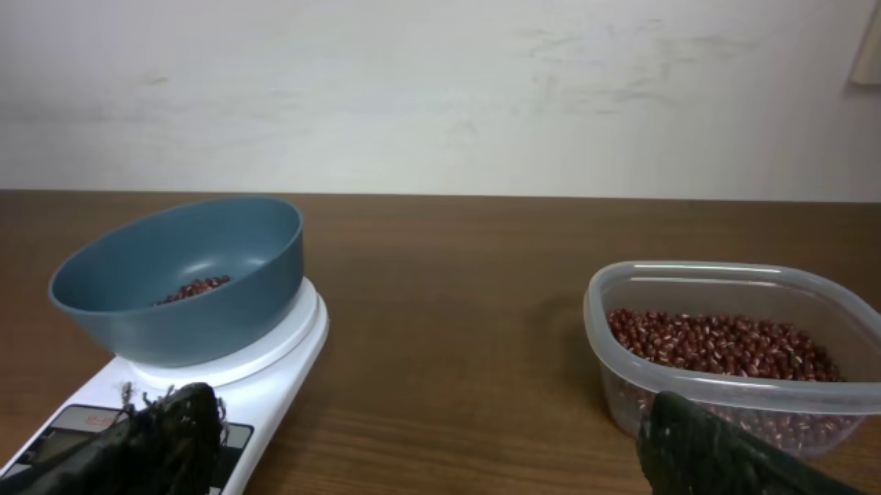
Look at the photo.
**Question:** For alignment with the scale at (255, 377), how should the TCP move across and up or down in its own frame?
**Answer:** left by 128 millimetres / down by 142 millimetres

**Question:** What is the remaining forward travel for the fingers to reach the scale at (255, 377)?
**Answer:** about 173 millimetres

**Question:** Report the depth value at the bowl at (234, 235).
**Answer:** about 401 millimetres

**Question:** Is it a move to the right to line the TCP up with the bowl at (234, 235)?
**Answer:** no

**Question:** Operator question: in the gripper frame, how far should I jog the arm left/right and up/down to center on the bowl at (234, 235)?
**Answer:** left by 184 millimetres / down by 86 millimetres

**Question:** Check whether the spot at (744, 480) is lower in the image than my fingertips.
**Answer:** yes

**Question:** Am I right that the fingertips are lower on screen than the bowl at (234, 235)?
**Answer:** yes

